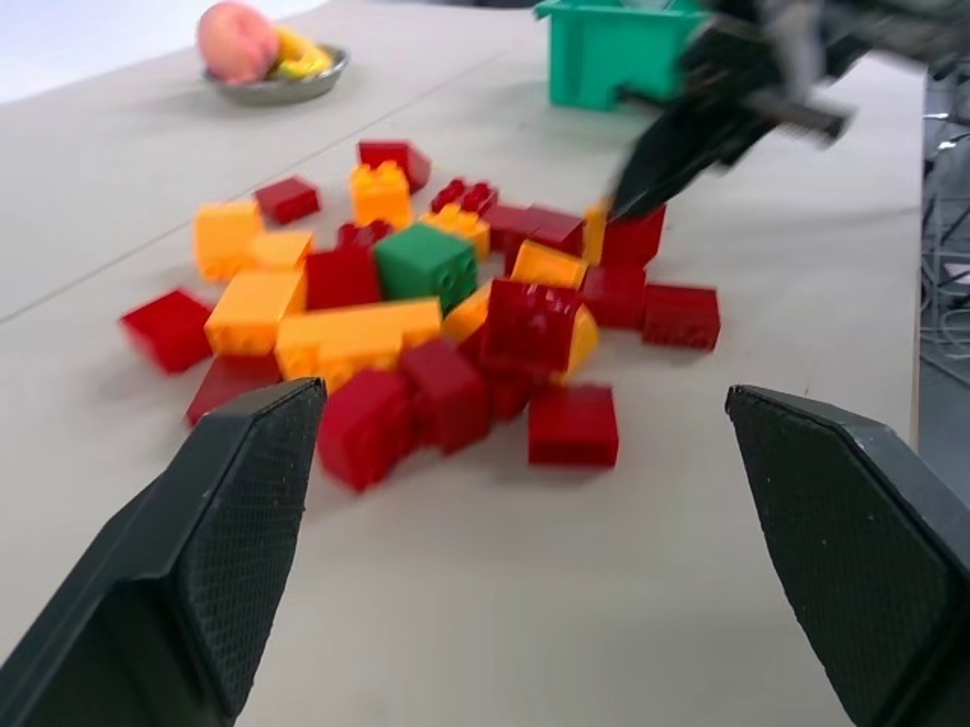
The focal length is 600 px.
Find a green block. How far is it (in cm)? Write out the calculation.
Position in the image: (422, 261)
Edges: (376, 254), (476, 279)
Size in the image = √((476 − 376)² + (279 − 254)²) = 103 px
True size ≈ 4.9 cm
Depth = focal length × true size ÷ size in the image = 600 × 4.9 ÷ 103 = 28.5 cm
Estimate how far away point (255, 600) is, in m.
0.072
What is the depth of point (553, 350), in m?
0.217
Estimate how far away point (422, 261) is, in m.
0.272
